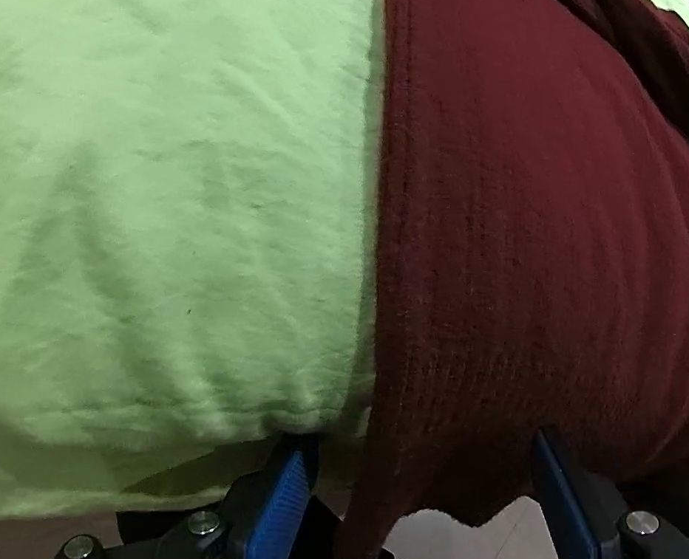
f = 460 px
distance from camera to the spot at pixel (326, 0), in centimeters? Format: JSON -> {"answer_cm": 12.6}
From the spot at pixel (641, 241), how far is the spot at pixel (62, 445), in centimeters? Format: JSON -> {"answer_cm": 19.2}
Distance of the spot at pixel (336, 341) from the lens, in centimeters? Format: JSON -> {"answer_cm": 10.5}
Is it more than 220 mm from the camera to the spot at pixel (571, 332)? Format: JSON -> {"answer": false}
